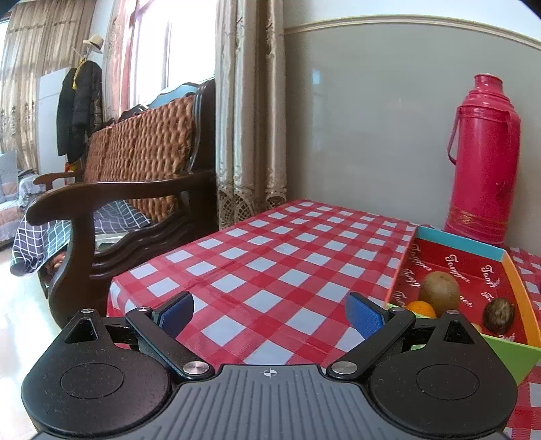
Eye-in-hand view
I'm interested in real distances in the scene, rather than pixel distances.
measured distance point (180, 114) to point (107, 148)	91.3 cm
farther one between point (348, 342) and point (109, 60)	point (109, 60)
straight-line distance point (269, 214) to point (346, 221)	17.0 cm
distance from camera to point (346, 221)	53.3 cm
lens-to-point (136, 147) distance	100.6 cm
